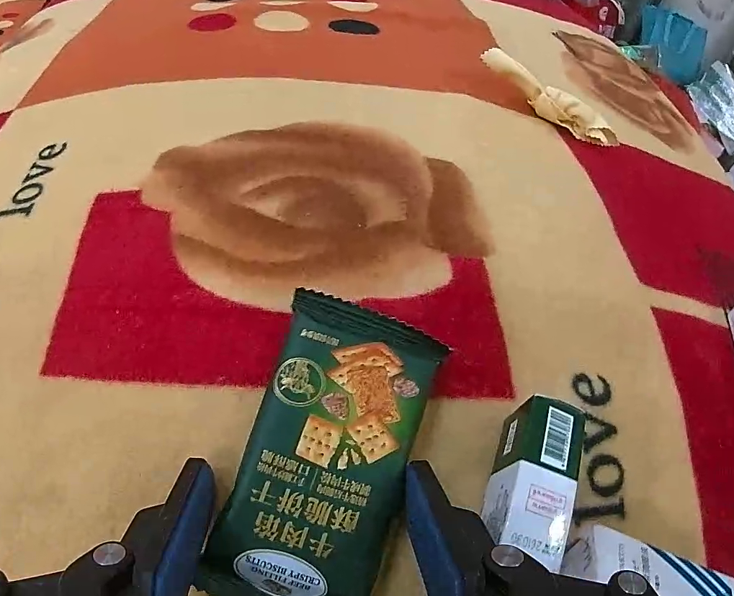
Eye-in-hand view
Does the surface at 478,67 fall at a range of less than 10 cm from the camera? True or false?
False
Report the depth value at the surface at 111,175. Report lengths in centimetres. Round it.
17 cm, roughly.
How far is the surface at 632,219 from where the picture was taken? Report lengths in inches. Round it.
8 in or so.
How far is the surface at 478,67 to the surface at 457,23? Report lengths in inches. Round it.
Somewhere around 4 in.
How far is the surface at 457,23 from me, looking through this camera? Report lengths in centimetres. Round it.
I'd say 32 cm.
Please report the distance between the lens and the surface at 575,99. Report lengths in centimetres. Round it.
Its depth is about 23 cm.
